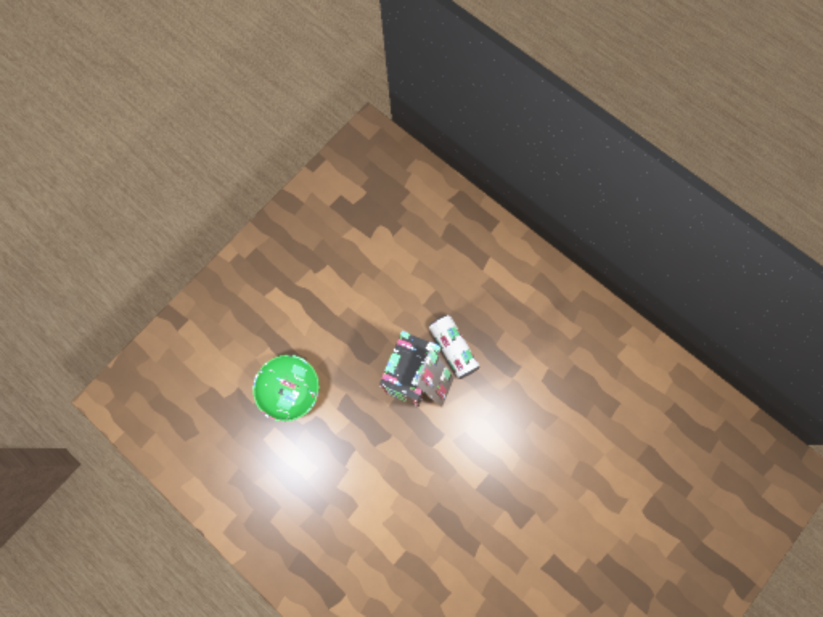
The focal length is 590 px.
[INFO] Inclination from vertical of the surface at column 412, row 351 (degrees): 90 degrees
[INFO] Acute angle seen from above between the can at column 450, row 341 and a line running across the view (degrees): 61 degrees
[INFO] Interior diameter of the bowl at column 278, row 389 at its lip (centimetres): 13 cm
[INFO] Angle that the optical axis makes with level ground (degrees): 77 degrees
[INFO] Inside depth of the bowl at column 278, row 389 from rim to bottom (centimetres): 5 cm
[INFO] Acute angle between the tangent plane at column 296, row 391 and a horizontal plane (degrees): 1 degree
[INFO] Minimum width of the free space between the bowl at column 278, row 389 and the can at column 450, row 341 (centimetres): 26 cm
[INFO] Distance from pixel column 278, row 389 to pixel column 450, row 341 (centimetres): 39 cm
